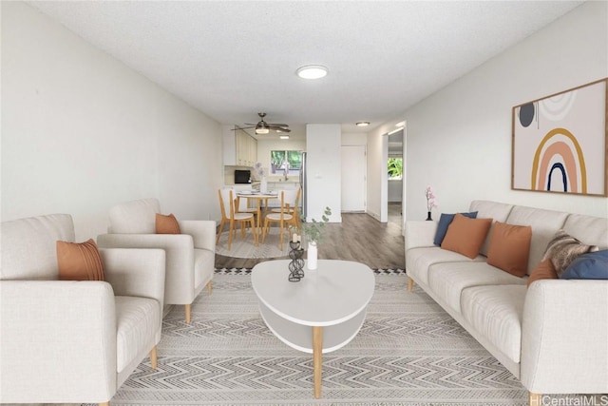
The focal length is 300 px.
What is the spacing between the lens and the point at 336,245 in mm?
4918

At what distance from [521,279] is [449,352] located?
0.69 m

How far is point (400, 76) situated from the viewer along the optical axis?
3.63 m

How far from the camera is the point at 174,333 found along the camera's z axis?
87.5 inches

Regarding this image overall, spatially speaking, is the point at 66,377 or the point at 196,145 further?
the point at 196,145

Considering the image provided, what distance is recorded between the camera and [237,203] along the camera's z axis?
541cm

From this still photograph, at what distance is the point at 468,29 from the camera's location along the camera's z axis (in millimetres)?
2471

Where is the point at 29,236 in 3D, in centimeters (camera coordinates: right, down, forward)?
(-137, 17, 153)

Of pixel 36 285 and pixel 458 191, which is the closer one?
pixel 36 285

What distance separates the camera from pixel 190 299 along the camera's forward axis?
233 cm

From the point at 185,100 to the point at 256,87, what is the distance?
4.96 feet

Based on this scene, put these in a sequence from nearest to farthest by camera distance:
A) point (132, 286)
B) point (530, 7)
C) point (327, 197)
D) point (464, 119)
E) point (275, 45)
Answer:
point (132, 286) → point (530, 7) → point (275, 45) → point (464, 119) → point (327, 197)

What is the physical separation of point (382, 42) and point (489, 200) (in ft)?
6.28

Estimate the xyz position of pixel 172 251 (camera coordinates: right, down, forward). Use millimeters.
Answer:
(-989, 364, 2291)

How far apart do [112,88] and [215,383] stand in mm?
2937

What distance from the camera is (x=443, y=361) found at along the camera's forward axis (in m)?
1.90

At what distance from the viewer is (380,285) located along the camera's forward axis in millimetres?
3150

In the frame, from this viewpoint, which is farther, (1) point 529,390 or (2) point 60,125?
(2) point 60,125

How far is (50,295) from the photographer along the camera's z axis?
127 cm

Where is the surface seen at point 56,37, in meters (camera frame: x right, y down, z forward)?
(-1.93, -1.29, 2.37)

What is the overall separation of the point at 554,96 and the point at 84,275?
3.35 meters

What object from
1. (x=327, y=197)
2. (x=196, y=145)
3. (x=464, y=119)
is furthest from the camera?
(x=327, y=197)

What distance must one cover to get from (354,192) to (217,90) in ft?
18.4
